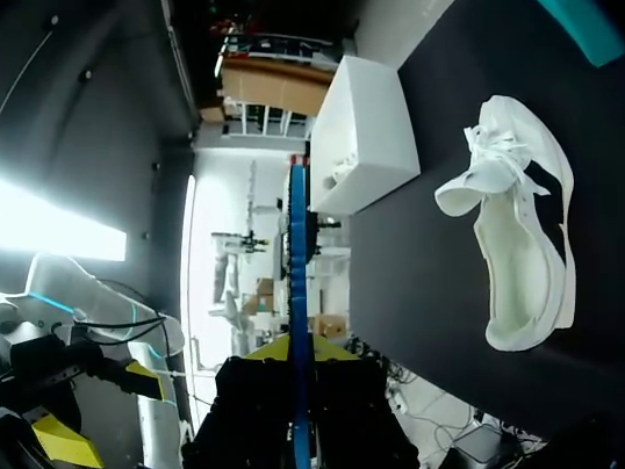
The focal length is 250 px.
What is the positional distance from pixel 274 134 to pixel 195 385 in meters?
5.49

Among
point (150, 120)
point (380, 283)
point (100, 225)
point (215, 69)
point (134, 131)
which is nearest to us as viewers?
point (380, 283)

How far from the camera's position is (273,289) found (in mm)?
4239

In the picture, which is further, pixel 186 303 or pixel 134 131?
pixel 186 303

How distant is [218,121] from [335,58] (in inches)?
126.67

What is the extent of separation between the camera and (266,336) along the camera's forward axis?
4.36m

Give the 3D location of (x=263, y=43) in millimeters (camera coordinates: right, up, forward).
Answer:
(-605, 2506, 2449)

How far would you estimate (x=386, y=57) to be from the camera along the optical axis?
6.419ft

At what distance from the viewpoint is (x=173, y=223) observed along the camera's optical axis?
4433mm

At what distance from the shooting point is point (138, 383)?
130 millimetres

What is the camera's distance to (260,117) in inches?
174.74

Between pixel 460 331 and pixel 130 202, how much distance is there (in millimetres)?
4609

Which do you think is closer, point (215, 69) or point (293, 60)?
point (293, 60)

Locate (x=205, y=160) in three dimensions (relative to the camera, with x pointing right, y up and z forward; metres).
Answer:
(-2.329, 1.643, 4.864)

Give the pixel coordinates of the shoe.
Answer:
[516, 253]

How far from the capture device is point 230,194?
4.85 metres

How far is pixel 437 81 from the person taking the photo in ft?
1.21

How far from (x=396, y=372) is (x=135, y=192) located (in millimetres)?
4640

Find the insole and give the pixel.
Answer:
(297, 265)
